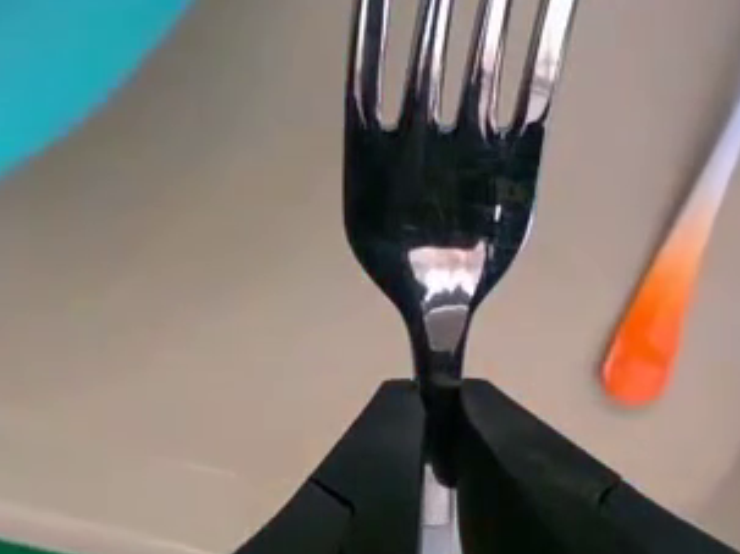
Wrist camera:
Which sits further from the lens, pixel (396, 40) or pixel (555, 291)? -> pixel (555, 291)
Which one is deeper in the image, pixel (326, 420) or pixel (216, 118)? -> pixel (326, 420)
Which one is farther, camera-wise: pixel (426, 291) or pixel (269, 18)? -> pixel (269, 18)
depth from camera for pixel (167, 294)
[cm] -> 20.2 cm
